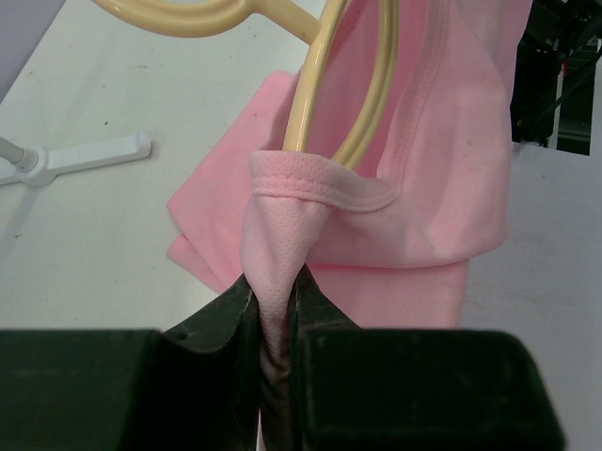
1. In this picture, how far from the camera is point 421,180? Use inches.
7.1 inches
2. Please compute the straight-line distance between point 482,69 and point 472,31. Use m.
0.021 meters
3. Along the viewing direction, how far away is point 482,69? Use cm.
19.2 centimeters
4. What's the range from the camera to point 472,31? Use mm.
192 millimeters
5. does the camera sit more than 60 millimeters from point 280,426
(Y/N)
Y
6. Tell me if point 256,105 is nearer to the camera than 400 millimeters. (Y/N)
N
